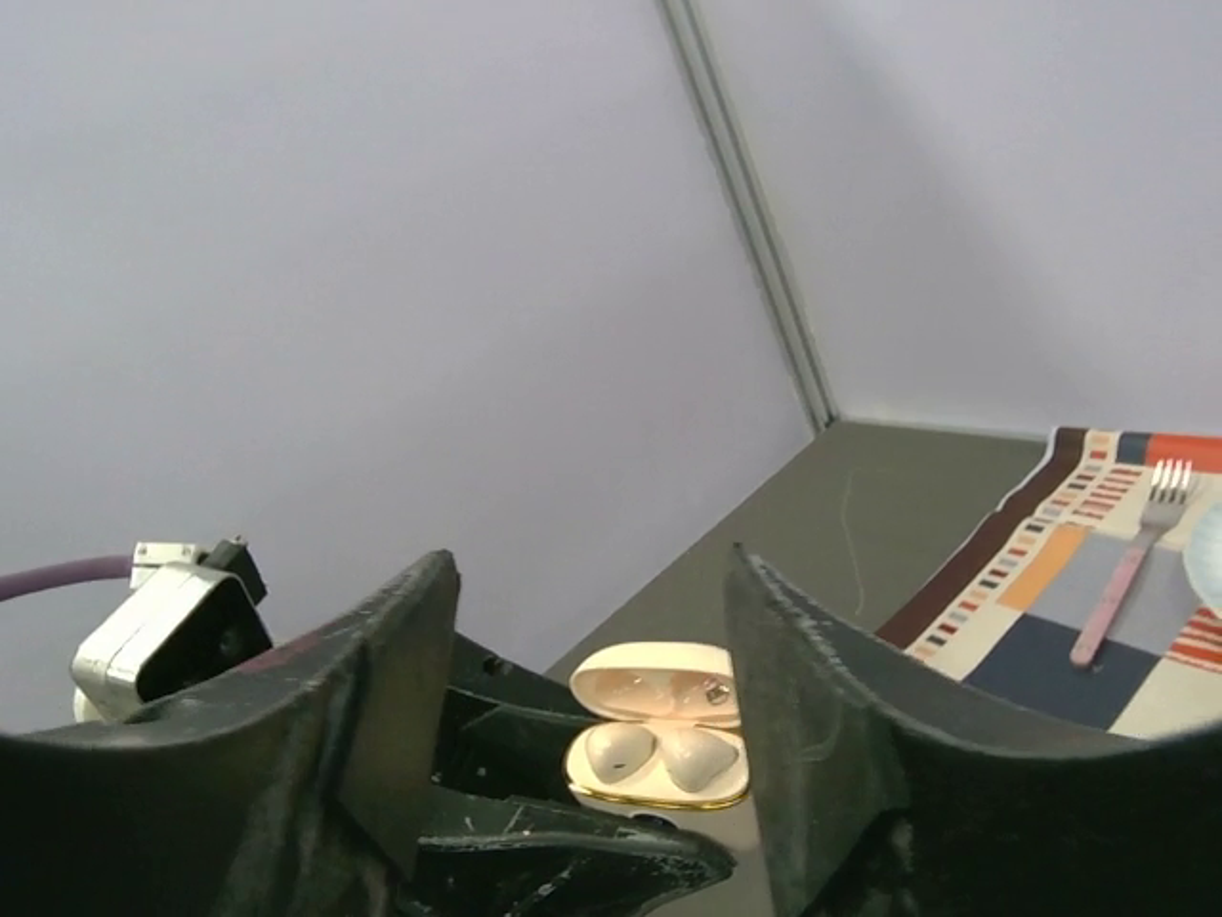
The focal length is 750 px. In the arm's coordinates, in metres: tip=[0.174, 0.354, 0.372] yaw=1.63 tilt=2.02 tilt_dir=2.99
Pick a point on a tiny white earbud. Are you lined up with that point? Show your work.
Tiny white earbud: at (617, 749)
Where the gripper would land if it went straight down: (717, 817)
Error right in the image ≈ -0.021 m
Error up in the image ≈ 0.019 m
Image right, in the arm's axes = (cos(yaw), sin(yaw)) = (cos(1.63), sin(1.63)) = (-0.059, 0.998)
Image up, in the arm's axes = (-sin(yaw), cos(yaw)) = (-0.998, -0.059)
Move = error right × image right + error up × image up = -0.021 × (-0.059, 0.998) + 0.019 × (-0.998, -0.059) = (-0.018, -0.022) m
Target = tip + move = (0.174, 0.354) + (-0.018, -0.022) = (0.156, 0.332) m
Distance to move = √((-0.018)² + (-0.022)²) = 0.028 m
Lined up (within 0.02 m)? 0.028 ≥ 0.02, so no
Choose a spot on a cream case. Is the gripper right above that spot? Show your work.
Cream case: at (669, 698)
Where the gripper would land if it went straight down: (717, 817)
Error right in the image ≈ -0.005 m
Error up in the image ≈ 0.030 m
Image right, in the arm's axes = (cos(yaw), sin(yaw)) = (cos(1.63), sin(1.63)) = (-0.059, 0.998)
Image up, in the arm's axes = (-sin(yaw), cos(yaw)) = (-0.998, -0.059)
Move = error right × image right + error up × image up = -0.005 × (-0.059, 0.998) + 0.030 × (-0.998, -0.059) = (-0.030, -0.007) m
Target = tip + move = (0.174, 0.354) + (-0.030, -0.007) = (0.144, 0.347) m
Distance to move = √((-0.030)² + (-0.007)²) = 0.031 m
Lined up (within 0.02 m)? 0.031 ≥ 0.02, so no
